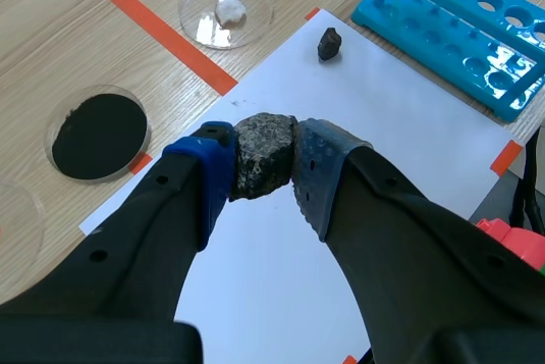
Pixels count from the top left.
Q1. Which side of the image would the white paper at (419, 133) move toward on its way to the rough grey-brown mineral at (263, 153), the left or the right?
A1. Left

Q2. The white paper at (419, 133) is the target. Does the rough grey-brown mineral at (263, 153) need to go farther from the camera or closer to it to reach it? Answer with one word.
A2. Farther

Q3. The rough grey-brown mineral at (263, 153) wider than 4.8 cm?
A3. No

